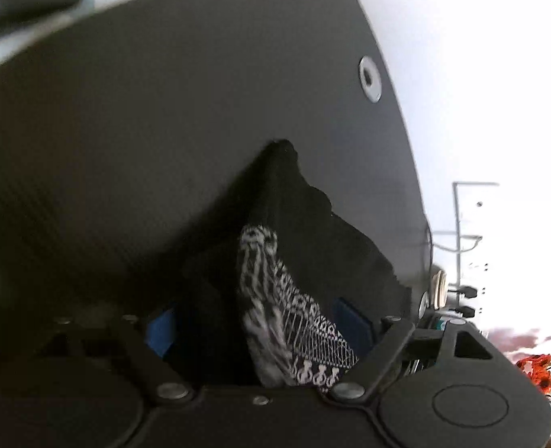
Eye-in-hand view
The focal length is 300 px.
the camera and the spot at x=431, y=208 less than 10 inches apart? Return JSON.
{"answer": false}

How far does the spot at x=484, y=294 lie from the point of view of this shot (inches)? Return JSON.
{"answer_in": 21.9}

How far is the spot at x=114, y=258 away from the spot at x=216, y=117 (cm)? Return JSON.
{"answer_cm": 9.4}

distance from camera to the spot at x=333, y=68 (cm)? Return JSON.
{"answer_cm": 25.2}

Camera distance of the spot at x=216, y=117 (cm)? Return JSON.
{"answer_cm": 16.1}

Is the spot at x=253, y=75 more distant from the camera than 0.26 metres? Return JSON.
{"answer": false}

